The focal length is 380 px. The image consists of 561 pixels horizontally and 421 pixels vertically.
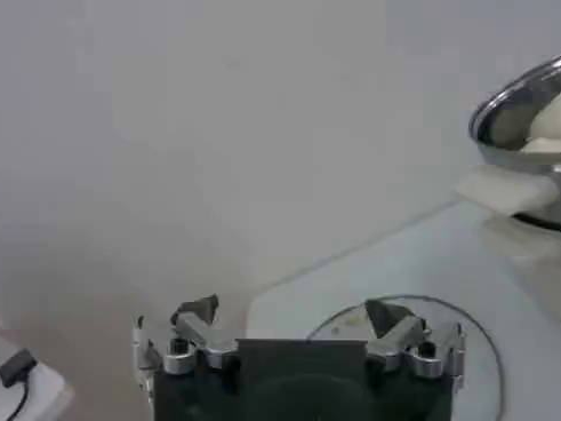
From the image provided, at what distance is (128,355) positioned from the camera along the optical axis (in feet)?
2.857

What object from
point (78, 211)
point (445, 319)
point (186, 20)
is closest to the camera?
point (445, 319)

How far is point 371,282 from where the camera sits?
636 mm

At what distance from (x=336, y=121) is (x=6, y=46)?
567 millimetres

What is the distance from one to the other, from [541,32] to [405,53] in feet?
0.675

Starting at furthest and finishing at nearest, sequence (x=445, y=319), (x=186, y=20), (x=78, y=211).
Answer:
1. (x=78, y=211)
2. (x=186, y=20)
3. (x=445, y=319)

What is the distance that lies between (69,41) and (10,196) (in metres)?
0.324

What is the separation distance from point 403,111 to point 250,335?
0.474m

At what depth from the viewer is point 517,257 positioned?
13.42 inches

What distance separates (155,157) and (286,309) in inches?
14.40

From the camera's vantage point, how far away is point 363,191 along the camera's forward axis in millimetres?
698

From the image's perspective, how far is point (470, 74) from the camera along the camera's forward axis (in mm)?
615

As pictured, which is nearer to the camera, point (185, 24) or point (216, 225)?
point (185, 24)

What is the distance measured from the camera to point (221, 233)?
74.0 centimetres

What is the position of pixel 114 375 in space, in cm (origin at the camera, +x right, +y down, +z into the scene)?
(-40.0, 39.9, 89.8)

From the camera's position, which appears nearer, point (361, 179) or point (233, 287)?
point (361, 179)

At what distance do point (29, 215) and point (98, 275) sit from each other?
17.8 cm

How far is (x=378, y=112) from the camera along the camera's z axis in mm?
642

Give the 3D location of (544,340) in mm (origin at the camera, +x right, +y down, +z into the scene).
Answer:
(283, 139, 406)

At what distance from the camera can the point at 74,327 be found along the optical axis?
2.768ft

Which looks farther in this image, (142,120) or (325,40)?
(142,120)

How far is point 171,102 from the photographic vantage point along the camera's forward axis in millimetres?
644

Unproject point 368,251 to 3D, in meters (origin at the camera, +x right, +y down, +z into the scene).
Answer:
(0.166, 0.077, 0.716)
